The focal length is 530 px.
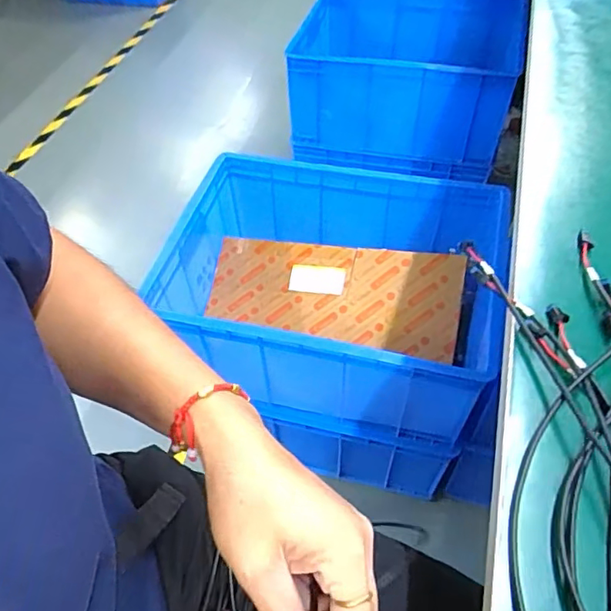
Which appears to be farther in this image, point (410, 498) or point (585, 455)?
point (410, 498)

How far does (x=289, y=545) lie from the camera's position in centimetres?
24.6

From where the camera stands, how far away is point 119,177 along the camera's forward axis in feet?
7.503

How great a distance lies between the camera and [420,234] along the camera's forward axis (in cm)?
103.3

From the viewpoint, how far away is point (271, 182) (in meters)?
1.042

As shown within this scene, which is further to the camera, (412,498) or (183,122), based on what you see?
(183,122)

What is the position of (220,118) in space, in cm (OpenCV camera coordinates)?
(-34.9, -75.6, 224.8)

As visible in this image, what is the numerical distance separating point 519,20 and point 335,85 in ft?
1.540

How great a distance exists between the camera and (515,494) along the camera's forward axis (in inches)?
12.32

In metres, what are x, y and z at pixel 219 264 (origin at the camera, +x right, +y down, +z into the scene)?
(-0.169, -0.077, 1.053)

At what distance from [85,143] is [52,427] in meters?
2.297

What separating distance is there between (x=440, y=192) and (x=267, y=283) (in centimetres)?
34.5

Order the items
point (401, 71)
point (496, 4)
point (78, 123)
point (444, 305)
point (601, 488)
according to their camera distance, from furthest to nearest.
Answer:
point (78, 123), point (496, 4), point (401, 71), point (444, 305), point (601, 488)

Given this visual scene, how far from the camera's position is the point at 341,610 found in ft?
0.775

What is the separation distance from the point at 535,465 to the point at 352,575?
0.147 meters

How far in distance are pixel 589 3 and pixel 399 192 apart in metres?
0.369

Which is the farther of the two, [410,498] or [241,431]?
[410,498]

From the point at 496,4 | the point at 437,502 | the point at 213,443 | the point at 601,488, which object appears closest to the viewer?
the point at 213,443

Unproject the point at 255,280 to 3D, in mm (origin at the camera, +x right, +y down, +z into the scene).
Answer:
(-96, -45, 1014)

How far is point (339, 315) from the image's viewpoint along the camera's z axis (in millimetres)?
959

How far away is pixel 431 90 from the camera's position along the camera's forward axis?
4.198ft

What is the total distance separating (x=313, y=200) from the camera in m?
1.053

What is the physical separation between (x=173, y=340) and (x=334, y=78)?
112.2cm
